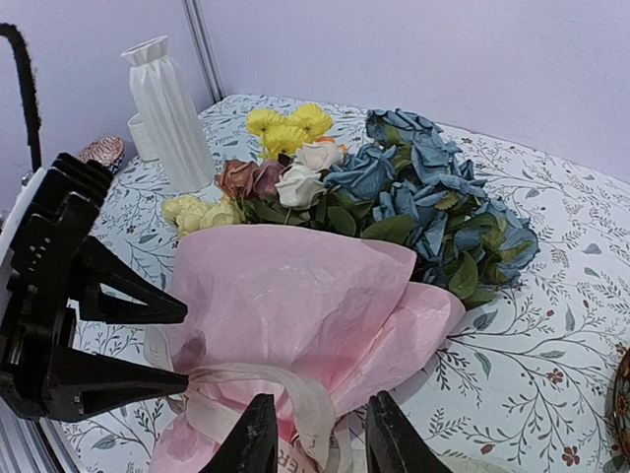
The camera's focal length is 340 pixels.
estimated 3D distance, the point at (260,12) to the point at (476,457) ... 79.2 cm
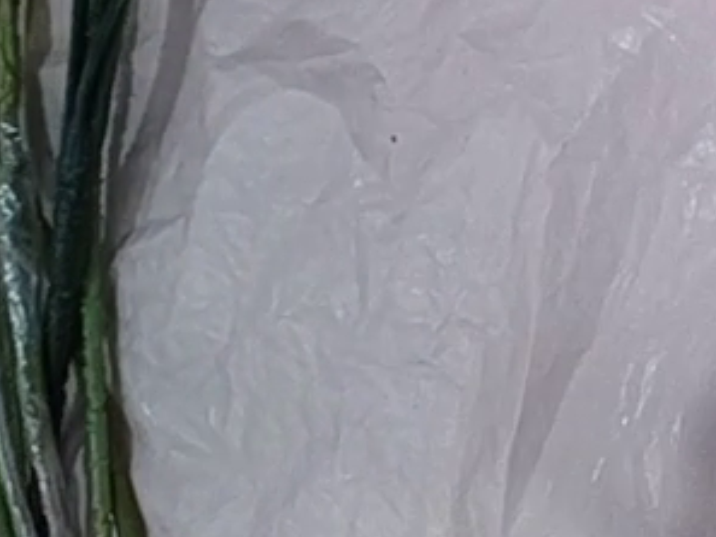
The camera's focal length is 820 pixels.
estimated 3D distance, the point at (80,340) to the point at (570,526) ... 11.6 cm
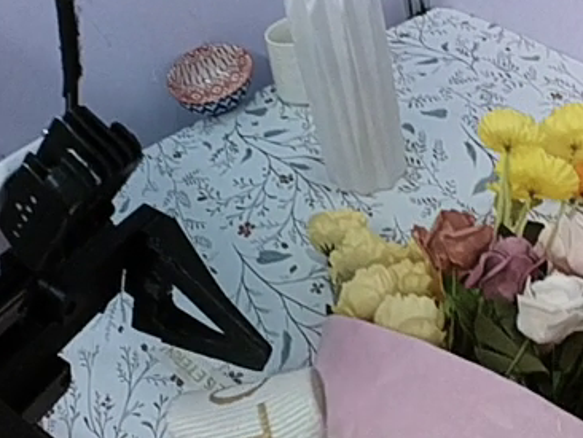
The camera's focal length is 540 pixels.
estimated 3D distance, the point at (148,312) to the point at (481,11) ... 66.3 cm
